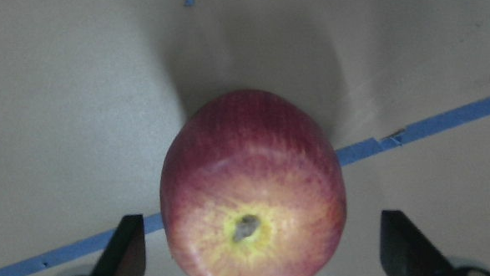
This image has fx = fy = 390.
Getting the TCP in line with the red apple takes 0.1 in left and 0.8 in up.
